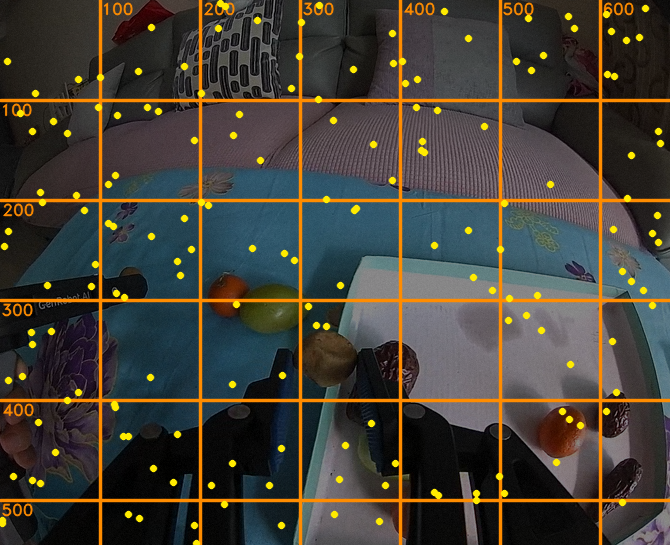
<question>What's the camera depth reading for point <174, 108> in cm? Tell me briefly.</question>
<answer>It's about 75.4 cm away.</answer>
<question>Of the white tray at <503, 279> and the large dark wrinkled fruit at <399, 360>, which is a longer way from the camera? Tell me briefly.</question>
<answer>The more distant is the white tray.</answer>
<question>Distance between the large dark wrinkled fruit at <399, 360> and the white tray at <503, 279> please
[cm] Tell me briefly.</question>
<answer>About 12.7 cm.</answer>
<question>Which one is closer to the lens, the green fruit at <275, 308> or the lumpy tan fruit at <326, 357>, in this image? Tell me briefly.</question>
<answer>The closer one is the lumpy tan fruit.</answer>
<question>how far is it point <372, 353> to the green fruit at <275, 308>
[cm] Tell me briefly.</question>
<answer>Around 10.7 cm, point to point.</answer>
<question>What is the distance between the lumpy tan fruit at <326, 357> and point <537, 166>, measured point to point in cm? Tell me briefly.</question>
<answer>I'd say 51.5 cm.</answer>
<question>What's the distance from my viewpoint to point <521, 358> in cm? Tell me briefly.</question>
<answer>Close to 18.6 cm.</answer>
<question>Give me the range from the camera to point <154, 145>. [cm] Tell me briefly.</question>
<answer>56.1 cm.</answer>
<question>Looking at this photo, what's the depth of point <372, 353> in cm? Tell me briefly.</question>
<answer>Depth: 11.5 cm.</answer>
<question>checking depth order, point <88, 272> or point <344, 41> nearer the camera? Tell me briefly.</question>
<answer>Point <88, 272> is in front.</answer>
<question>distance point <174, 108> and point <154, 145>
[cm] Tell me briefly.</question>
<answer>Just about 32.7 cm.</answer>
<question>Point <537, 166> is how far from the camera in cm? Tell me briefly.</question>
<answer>Roughly 39.9 cm.</answer>
